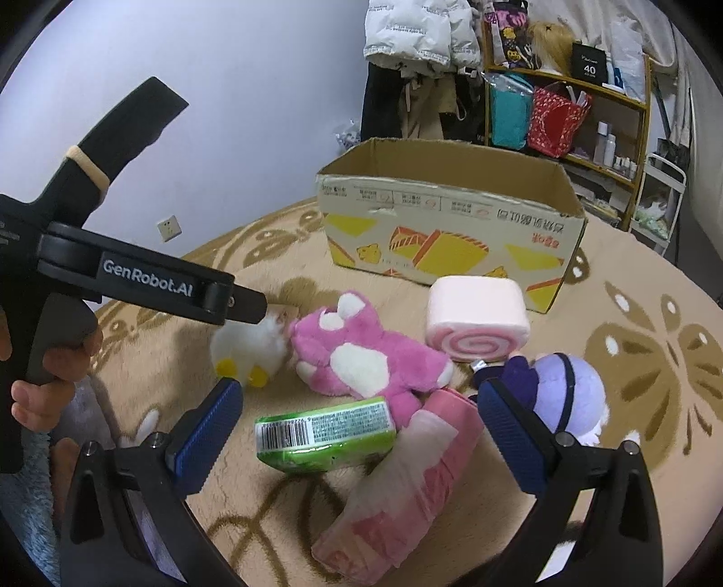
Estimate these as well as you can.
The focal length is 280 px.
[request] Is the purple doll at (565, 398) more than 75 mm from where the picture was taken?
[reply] Yes
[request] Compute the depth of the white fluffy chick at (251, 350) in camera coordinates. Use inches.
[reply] About 7.4 in.
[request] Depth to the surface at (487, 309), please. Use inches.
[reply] The depth is 7.2 in.
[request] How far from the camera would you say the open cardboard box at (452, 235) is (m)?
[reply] The depth is 0.221 m.
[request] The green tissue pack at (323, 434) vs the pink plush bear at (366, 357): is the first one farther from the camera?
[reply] No
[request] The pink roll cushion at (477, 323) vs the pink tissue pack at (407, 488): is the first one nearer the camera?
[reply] No
